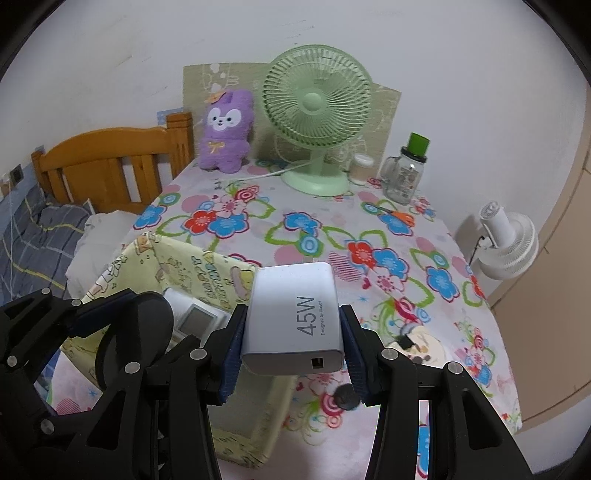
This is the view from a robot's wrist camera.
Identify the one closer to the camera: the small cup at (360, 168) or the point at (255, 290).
the point at (255, 290)
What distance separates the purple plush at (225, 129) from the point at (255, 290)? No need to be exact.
roughly 49 cm
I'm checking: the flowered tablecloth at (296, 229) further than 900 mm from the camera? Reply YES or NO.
NO
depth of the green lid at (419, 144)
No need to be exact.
roughly 43 cm
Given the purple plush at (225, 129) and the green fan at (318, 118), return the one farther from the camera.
the purple plush
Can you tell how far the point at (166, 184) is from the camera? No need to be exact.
roughly 66 cm
